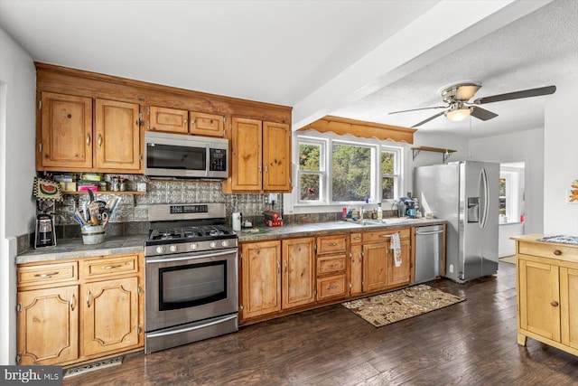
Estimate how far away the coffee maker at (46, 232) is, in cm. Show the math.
Endpoints: (43, 213), (45, 246)
Actual size ≈ 26.9 cm
Size in the image = √((45 - 43)² + (246 - 213)²) = 33 px
Focal length ≈ 260 px
Depth = focal length · actual size / size in the image = 260 · 26.9 / 33 = 211.9 cm
